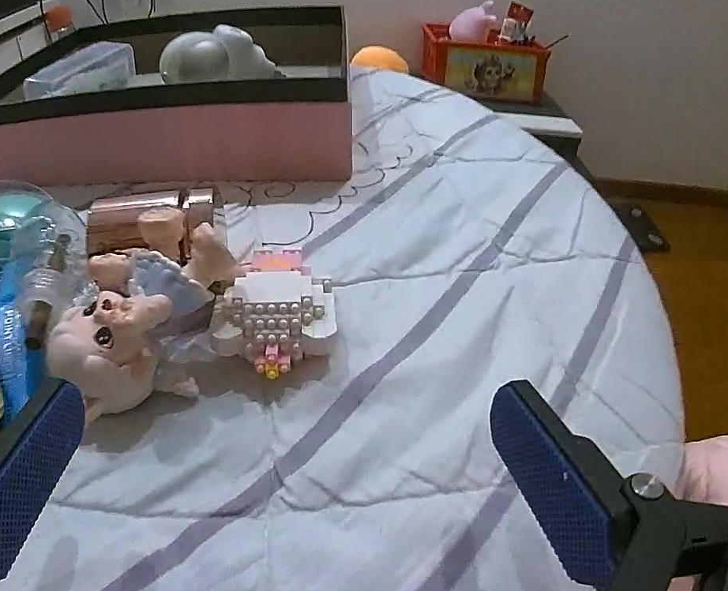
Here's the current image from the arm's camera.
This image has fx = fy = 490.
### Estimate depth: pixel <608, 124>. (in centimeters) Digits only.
143.8

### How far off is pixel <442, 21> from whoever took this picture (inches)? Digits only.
47.8

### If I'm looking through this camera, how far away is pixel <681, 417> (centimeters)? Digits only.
15.3

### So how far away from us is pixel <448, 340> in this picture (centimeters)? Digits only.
17.5

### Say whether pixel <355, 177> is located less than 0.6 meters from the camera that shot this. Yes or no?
yes

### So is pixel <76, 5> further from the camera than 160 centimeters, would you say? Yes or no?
no

